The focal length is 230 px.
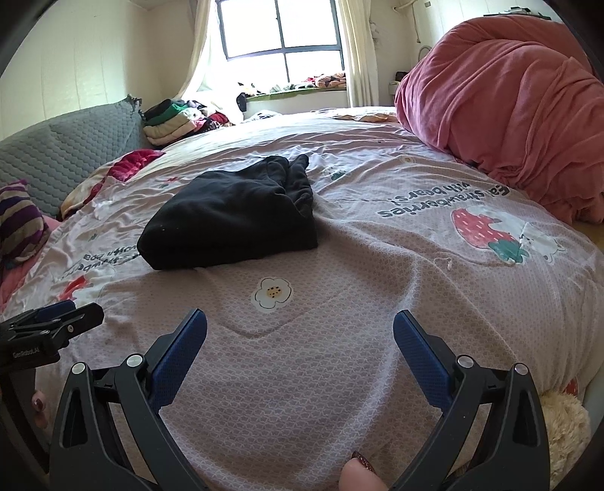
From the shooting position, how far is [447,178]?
0.33 m

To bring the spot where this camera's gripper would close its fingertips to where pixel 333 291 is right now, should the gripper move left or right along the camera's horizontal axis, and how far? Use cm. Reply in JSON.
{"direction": "right", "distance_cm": 2.5}

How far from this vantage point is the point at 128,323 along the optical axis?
0.565ft

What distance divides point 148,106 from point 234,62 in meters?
1.48

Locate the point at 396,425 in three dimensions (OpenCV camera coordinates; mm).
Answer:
(50, 92, 87)

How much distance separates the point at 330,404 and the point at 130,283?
248mm

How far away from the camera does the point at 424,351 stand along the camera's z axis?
0.243ft

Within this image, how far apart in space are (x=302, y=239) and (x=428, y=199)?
191 millimetres

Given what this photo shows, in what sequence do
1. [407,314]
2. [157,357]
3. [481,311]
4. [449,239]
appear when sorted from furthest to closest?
[449,239]
[481,311]
[407,314]
[157,357]

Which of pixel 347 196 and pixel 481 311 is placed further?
pixel 347 196

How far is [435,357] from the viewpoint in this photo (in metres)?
0.07

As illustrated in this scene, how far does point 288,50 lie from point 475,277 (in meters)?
3.74

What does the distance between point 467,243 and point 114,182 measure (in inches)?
41.43

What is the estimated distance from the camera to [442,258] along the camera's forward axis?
16.5 centimetres

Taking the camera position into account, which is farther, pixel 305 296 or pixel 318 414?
pixel 305 296

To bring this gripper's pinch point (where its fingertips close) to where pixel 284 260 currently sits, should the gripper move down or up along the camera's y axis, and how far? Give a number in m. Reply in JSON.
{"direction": "up", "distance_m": 0.025}

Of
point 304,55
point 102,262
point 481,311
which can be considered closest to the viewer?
point 481,311

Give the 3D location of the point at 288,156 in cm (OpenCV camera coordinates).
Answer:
(-2.8, -22.7, 54.3)

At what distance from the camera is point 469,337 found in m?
0.11

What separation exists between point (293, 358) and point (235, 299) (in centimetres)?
7.4

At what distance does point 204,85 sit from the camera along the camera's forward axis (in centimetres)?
203.7

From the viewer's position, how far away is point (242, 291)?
18.9 cm

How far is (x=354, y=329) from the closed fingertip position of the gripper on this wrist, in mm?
42

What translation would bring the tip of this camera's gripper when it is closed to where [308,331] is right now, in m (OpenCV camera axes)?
(0.004, 0.019, 0.020)

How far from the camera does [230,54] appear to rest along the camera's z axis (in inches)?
93.59

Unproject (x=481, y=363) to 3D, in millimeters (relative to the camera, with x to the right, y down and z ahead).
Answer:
(114, 72, 98)

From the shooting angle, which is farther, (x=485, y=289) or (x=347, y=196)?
(x=347, y=196)
